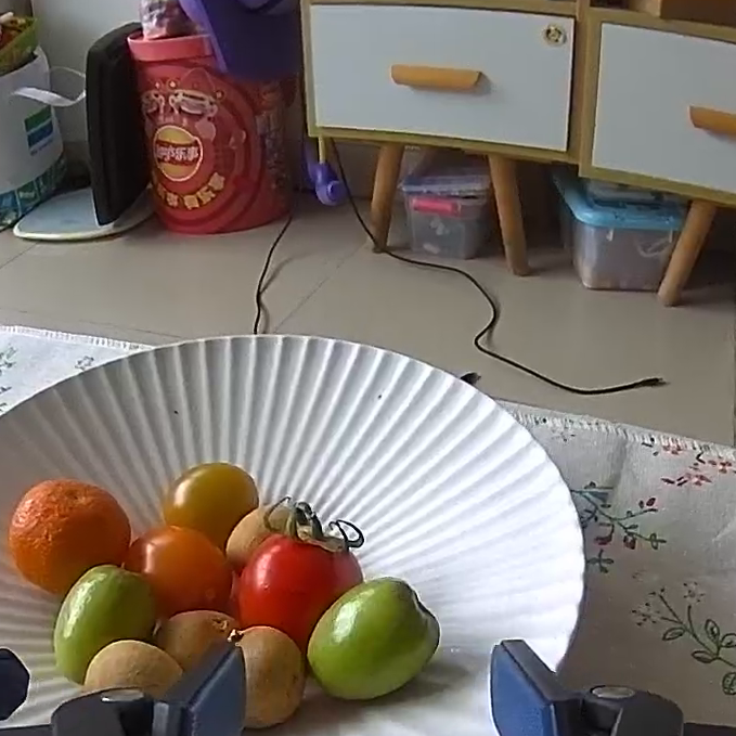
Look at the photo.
Which one is less deep in the scene, the green fruit near (376, 636) or the plate near (461, 504)?
The green fruit.

width of the green fruit near (376, 636)? Roughly is fine. Spell it out.
Three centimetres.

In this picture, how far from the camera is the red tomato near (293, 578)? Roughly is fine. Spell it out.
Twenty-one centimetres.

